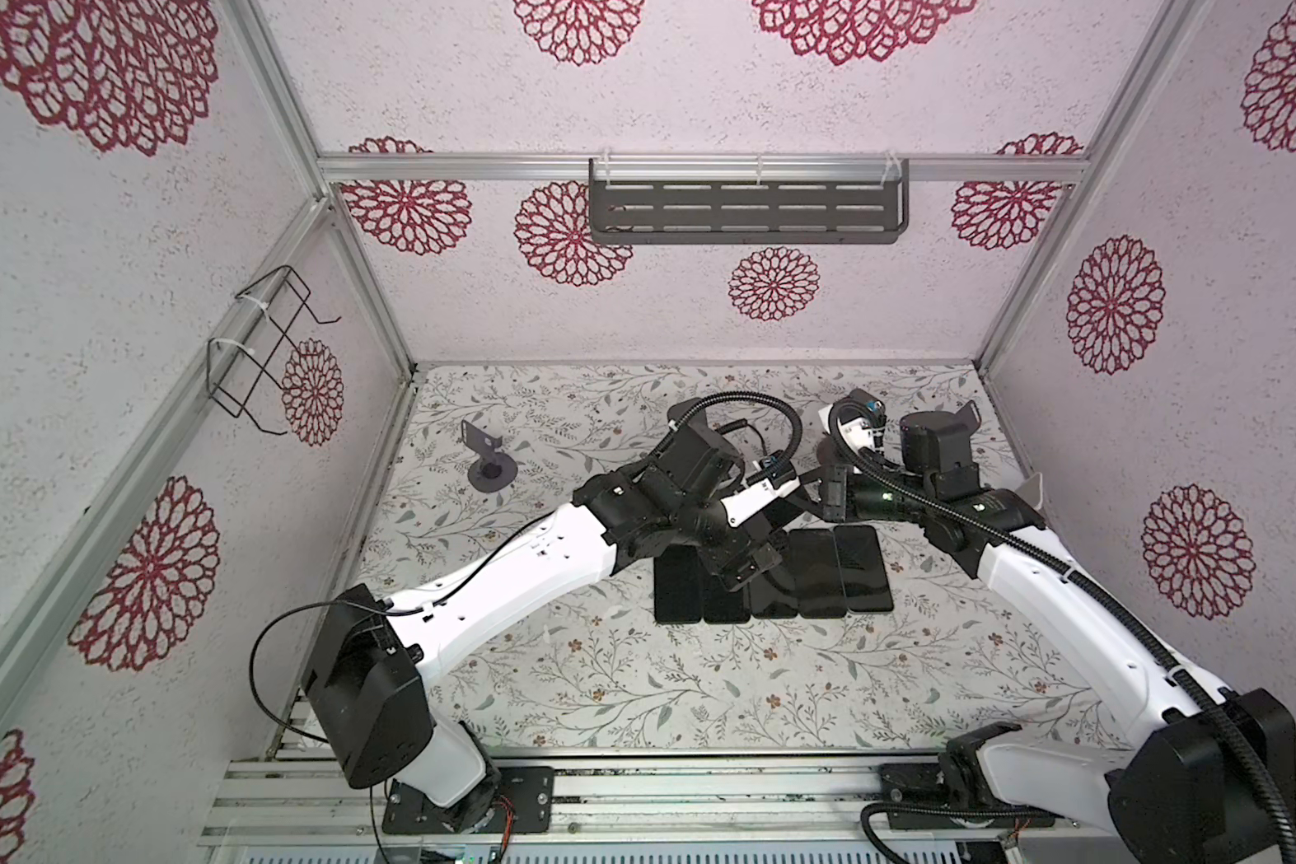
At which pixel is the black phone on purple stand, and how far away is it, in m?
(678, 595), 0.923 m
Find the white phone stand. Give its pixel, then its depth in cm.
(1034, 490), 91.1 cm
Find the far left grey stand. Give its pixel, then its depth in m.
(494, 470), 1.064 m
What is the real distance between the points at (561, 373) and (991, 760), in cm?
93.1
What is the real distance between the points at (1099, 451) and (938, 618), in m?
0.382
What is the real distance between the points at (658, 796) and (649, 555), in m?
0.399
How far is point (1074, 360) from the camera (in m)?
1.024
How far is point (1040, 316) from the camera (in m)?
1.127
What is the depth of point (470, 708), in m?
0.826
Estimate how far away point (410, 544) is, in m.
0.985
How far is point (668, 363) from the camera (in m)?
1.249
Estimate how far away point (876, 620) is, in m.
0.909
